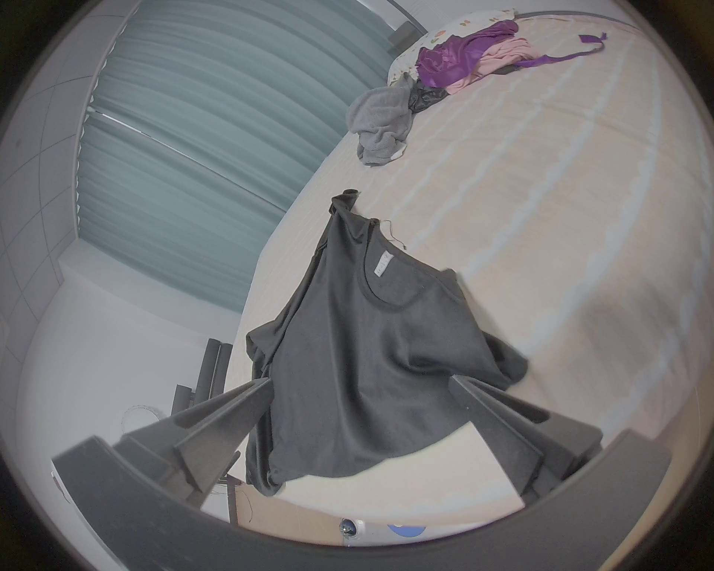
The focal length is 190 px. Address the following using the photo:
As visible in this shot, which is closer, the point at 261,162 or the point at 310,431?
the point at 310,431

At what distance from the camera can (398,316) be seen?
0.608ft

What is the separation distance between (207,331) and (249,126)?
7.209 feet

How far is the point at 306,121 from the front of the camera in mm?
1105

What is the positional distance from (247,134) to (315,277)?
1.49 metres

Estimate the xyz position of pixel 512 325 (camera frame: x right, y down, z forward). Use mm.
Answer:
(108, 27, 110)

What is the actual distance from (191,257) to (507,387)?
2445 mm

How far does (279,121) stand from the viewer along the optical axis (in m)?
1.06

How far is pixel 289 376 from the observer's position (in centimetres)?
30.6

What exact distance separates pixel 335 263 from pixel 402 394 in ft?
0.67

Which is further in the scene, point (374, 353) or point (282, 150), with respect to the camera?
point (282, 150)

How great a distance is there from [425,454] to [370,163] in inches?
18.82

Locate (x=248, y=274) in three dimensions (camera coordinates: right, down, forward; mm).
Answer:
(-1204, -122, 1973)

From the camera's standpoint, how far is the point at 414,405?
131mm

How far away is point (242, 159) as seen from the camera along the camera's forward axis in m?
1.19

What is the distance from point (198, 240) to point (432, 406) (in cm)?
223.2

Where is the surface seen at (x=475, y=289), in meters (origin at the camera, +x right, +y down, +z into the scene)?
(0.097, 0.003, 0.142)

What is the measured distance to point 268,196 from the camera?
1.45m

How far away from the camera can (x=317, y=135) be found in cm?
119.3

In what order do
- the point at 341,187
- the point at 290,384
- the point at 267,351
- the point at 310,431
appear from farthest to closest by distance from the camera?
the point at 341,187
the point at 267,351
the point at 290,384
the point at 310,431

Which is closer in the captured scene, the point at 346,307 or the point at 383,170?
the point at 346,307

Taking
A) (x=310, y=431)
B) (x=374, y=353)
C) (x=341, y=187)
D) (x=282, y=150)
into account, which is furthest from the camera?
(x=282, y=150)

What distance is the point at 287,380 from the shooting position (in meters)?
0.30
